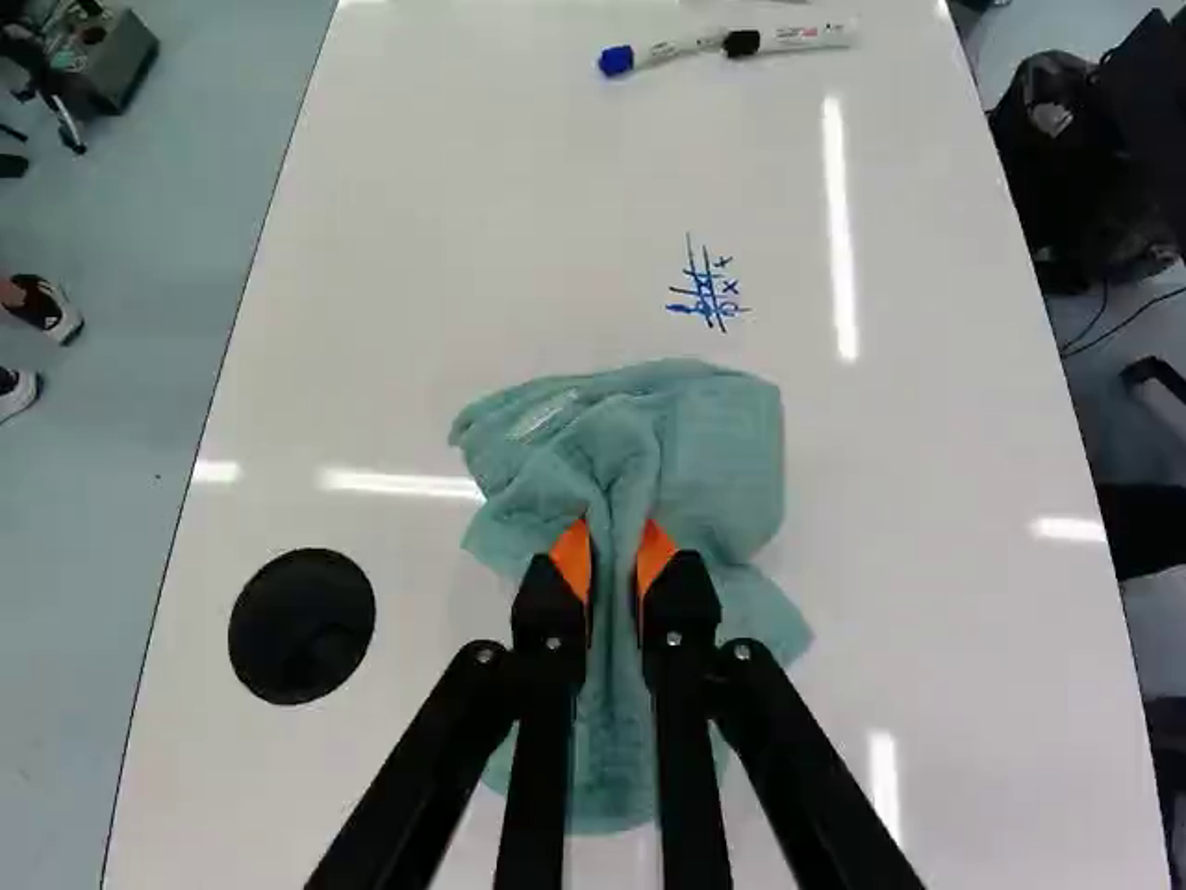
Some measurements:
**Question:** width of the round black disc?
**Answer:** ~9.1 cm

